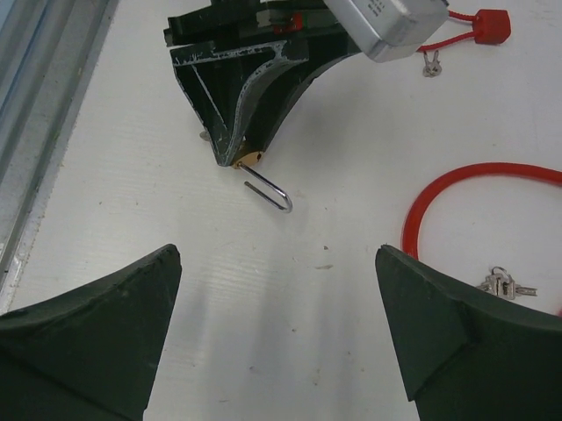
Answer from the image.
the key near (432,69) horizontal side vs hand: Right
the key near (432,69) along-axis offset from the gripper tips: 264 millimeters
